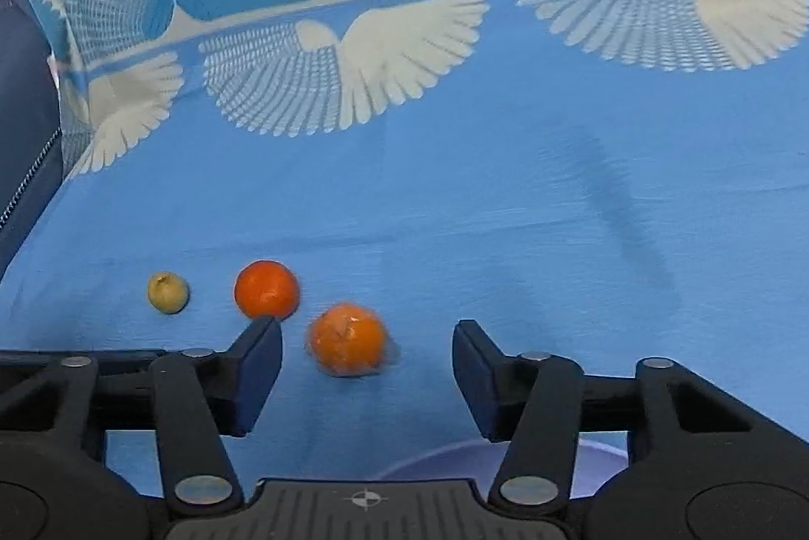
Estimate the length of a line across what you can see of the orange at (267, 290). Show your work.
Real size ~ 3.8 cm
Endpoints: (234, 290), (298, 290)
Size in the image = 298 - 234 = 64 px
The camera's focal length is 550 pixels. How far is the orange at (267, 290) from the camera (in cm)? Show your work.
Depth = focal length * real size / size in the image = 550 * 3.8 / 64 = 32.7 cm
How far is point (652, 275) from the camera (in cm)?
25.2
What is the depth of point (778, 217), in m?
0.243
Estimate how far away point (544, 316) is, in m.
0.261
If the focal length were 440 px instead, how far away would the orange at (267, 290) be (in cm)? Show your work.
Depth = focal length * real size / size in the image = 440 * 3.8 / 64 = 26.1 cm
